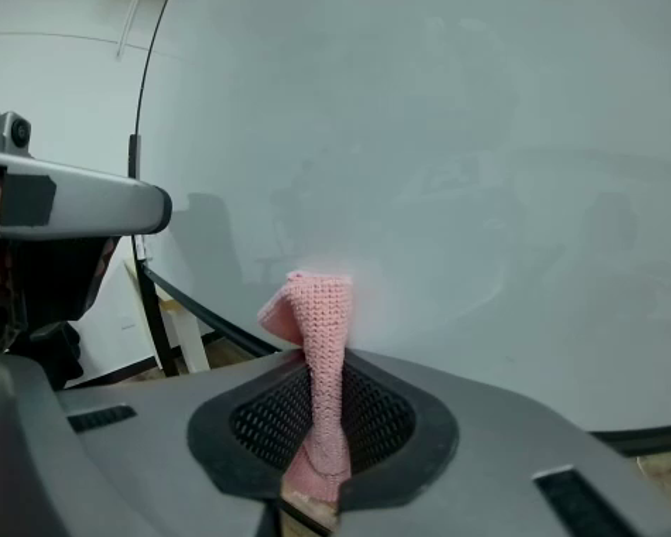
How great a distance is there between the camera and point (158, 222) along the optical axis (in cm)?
8.6

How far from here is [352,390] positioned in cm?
9.0

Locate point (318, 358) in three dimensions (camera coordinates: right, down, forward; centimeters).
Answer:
(-0.7, 4.0, 9.2)

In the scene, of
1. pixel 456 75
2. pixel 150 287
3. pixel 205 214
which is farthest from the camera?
pixel 150 287

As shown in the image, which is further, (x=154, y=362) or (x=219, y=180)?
(x=154, y=362)

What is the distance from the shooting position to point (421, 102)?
6.9 cm

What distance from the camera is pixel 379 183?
0.087 m

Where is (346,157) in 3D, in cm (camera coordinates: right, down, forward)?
(0.5, -5.2, 9.3)

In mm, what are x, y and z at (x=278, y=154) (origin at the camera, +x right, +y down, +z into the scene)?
(-34, -68, 115)

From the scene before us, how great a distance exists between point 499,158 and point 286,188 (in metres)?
0.105

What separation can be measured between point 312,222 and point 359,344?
0.073 m

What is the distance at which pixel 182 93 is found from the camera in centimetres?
17.4

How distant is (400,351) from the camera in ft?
0.318

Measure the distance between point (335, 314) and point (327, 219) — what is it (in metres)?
0.047

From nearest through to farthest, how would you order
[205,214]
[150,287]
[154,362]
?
[205,214] < [150,287] < [154,362]

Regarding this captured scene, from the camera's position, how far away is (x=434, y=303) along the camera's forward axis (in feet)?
0.275

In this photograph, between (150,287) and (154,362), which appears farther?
(154,362)

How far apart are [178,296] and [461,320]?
324 mm

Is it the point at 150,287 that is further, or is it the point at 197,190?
the point at 150,287

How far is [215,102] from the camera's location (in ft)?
0.462

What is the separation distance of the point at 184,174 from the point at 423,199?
0.797 ft

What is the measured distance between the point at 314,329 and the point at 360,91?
4.42 inches

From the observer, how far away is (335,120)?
0.091 metres
